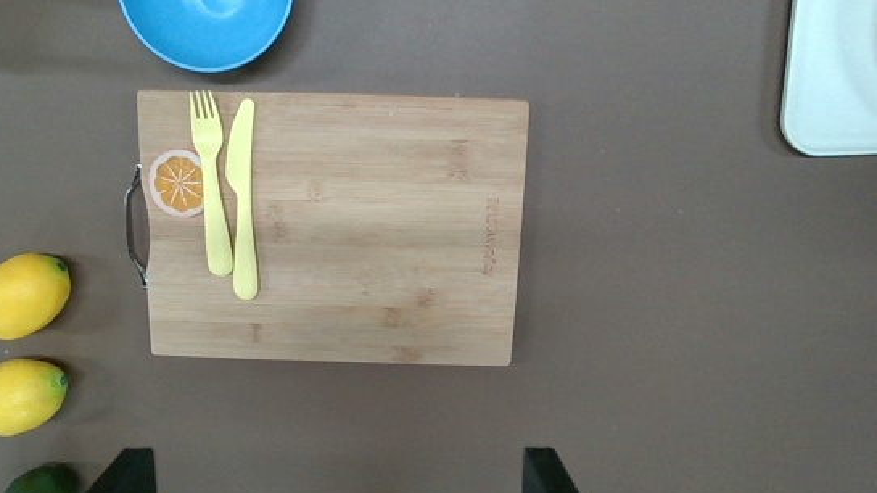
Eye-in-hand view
What does the orange at pixel (176, 178) measure across? Answer in a sentence.
Answer:
The breadth of the orange at pixel (176, 178) is about 1.8 inches.
How far does the camera sit from the orange at pixel (176, 178)? Answer in a sentence.
Answer:
Seen from the camera, the orange at pixel (176, 178) lies at a depth of 20.8 inches.
